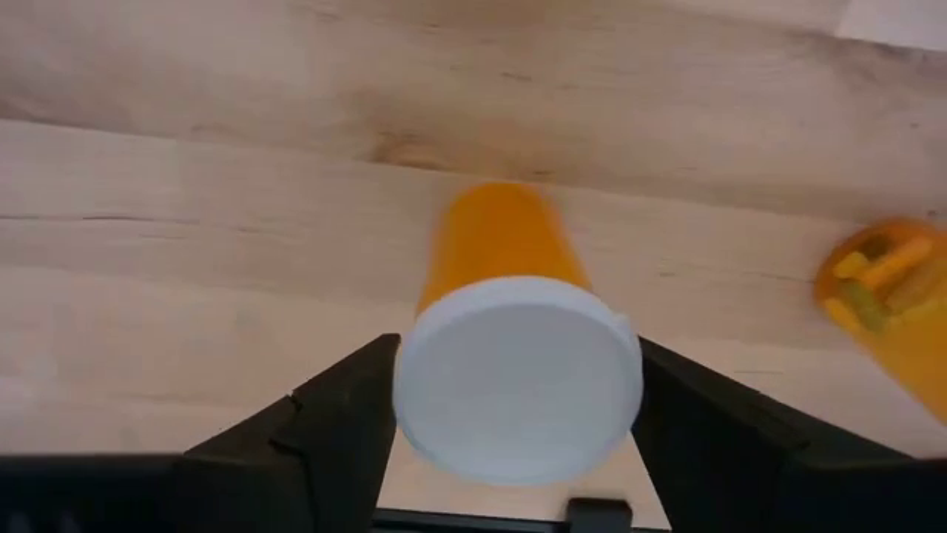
What's the actual width across the white cap? 4.3 centimetres
